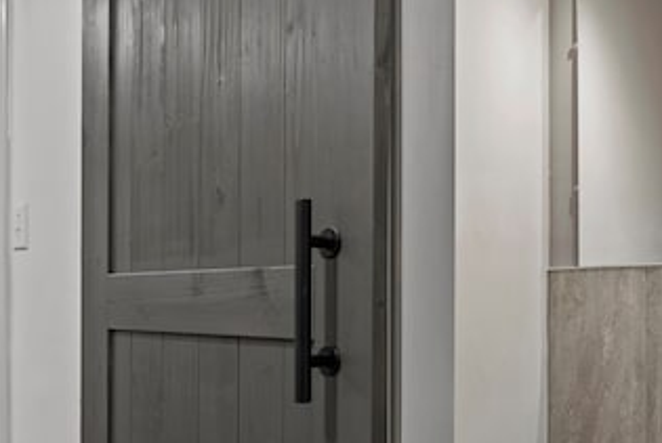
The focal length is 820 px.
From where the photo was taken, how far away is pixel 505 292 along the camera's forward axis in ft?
7.76

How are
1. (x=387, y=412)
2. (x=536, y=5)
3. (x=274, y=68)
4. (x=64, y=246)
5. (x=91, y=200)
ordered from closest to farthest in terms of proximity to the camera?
(x=387, y=412), (x=274, y=68), (x=91, y=200), (x=64, y=246), (x=536, y=5)

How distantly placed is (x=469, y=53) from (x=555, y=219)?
58 centimetres

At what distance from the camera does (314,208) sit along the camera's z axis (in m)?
1.21

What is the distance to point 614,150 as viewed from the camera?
245cm

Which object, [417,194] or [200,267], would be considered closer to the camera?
[417,194]

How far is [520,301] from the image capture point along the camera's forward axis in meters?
2.41

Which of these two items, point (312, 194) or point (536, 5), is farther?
point (536, 5)

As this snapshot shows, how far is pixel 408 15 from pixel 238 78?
13.8 inches

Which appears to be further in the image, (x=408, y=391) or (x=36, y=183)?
(x=36, y=183)

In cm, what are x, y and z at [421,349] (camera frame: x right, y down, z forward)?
(12, 17, 113)

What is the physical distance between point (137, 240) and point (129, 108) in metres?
0.27

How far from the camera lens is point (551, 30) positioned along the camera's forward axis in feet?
8.44

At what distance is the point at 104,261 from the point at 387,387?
0.83 m

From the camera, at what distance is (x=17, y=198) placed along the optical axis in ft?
7.50

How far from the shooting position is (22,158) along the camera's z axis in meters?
2.27

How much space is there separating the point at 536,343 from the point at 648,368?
0.31m

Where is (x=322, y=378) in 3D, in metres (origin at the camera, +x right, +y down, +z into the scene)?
(-0.01, 0.22, 1.16)

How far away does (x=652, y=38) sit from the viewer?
2419 millimetres

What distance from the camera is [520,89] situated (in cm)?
246

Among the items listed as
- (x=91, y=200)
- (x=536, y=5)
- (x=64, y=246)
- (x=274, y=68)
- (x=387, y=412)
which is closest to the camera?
(x=387, y=412)

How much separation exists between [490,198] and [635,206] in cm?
41

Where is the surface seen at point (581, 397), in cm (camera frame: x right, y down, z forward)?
(72, 51, 241)
